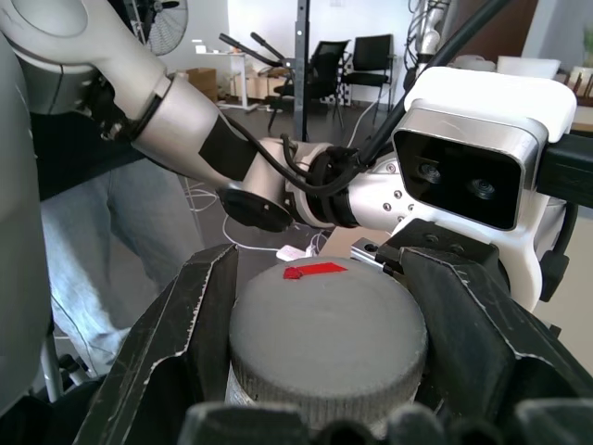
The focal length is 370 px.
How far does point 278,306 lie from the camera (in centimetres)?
8.8

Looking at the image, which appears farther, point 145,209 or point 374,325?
point 145,209

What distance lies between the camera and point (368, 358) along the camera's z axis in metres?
0.07

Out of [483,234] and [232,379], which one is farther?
[483,234]

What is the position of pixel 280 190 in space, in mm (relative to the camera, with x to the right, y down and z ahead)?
(-9, -25, 290)

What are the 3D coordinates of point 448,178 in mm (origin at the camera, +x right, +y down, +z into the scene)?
(50, -14, 116)

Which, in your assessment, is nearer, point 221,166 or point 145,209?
point 221,166

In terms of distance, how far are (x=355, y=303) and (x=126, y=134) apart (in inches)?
8.78

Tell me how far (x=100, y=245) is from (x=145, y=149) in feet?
2.06

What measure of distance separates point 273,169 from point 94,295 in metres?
0.71

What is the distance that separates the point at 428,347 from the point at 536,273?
81 millimetres

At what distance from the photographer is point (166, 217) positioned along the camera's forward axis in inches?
34.10

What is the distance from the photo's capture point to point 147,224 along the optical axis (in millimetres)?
849

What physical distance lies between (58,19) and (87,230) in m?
0.64

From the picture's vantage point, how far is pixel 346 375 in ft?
0.23

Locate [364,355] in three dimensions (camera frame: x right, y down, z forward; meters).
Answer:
(0.015, 0.027, 0.075)

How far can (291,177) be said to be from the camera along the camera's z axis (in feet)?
0.89

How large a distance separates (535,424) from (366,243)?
9.8 centimetres

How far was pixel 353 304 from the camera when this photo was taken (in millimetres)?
88

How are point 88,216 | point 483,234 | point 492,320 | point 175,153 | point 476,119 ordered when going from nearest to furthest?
point 492,320 < point 476,119 < point 483,234 < point 175,153 < point 88,216

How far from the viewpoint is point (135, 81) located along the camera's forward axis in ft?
0.78

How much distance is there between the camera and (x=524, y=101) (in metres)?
0.10

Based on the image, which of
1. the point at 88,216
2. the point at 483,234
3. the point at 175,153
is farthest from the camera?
the point at 88,216
